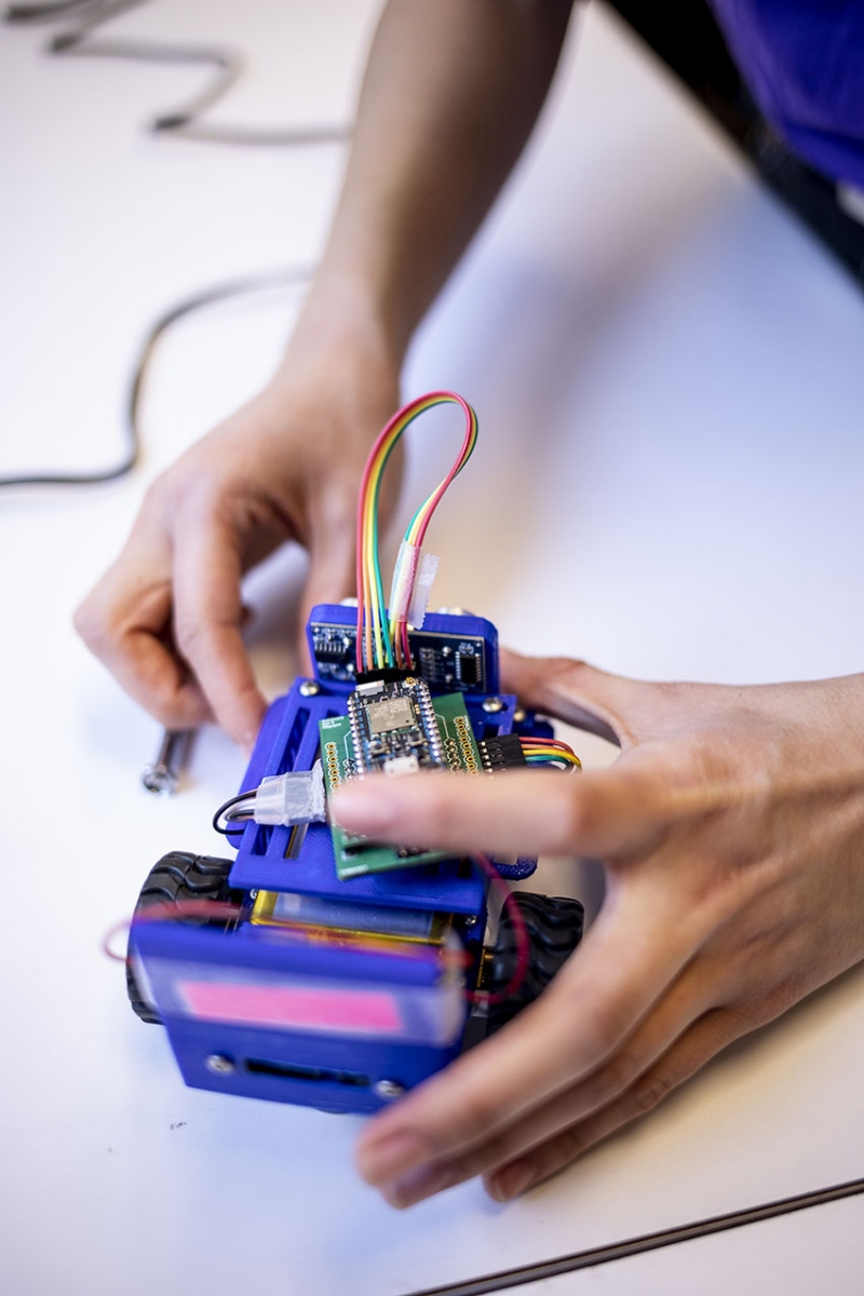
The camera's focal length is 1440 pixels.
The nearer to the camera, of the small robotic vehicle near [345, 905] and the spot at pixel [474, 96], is the small robotic vehicle near [345, 905].
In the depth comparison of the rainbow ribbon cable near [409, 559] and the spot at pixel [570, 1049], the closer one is the spot at pixel [570, 1049].
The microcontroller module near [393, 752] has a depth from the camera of 12.4 inches.
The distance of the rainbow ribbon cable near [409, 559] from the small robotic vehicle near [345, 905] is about 3.1 inches.
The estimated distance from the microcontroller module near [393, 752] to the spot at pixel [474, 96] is 9.9 inches.
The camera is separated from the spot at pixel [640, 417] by 19.3 inches.
